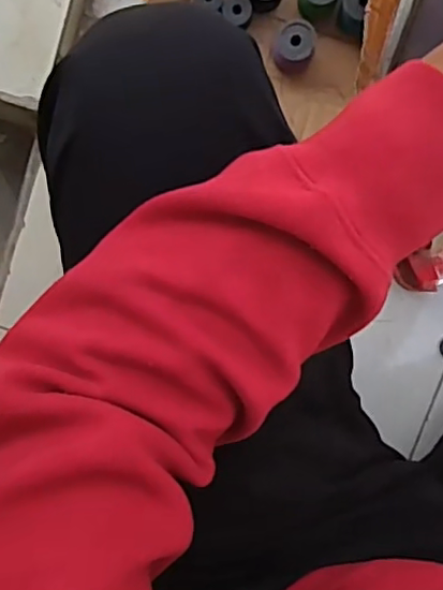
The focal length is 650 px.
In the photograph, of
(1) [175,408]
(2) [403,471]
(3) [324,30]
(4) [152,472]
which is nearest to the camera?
(4) [152,472]

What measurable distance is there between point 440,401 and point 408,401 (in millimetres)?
40

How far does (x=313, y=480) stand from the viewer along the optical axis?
0.445 meters

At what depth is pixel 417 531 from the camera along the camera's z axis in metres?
0.480

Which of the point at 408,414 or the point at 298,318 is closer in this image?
the point at 298,318

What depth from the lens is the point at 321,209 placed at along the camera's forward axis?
280 mm

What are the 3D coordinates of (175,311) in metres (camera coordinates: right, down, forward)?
(-0.021, 0.008, 0.288)

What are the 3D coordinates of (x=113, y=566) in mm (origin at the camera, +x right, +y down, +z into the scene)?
(-40, 100, 230)

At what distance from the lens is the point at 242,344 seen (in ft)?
0.981

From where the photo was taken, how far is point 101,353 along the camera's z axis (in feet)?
0.931

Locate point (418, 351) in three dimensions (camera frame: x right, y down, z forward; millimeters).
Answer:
(240, 71, 817)

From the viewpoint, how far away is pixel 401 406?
817 mm

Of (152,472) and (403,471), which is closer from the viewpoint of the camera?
(152,472)

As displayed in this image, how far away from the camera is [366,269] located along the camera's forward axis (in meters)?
0.297

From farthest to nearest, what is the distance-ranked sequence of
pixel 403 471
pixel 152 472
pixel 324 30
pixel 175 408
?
pixel 324 30
pixel 403 471
pixel 175 408
pixel 152 472

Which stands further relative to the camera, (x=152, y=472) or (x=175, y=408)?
(x=175, y=408)

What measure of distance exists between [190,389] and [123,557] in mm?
87

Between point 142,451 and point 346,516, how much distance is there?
25.0 centimetres

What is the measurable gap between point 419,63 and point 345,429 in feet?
0.913

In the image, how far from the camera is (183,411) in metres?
0.304

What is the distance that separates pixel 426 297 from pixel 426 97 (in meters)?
0.559

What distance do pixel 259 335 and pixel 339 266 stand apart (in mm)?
47

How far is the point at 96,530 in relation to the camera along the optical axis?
0.773ft
